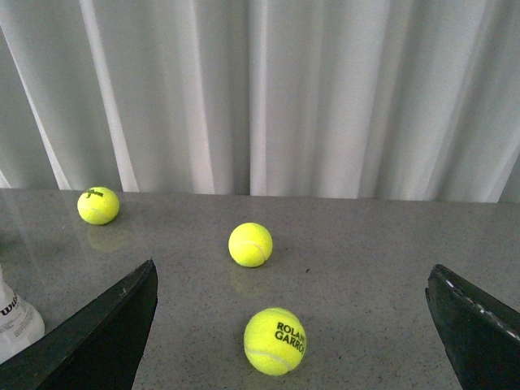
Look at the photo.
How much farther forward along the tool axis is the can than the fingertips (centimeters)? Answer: Roughly 16.1 centimetres ahead of the tips.
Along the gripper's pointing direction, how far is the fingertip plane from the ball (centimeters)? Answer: The ball: 13.4 centimetres.
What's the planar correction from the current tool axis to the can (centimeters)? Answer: Adjust 28.1 centimetres left and 22.0 centimetres down.
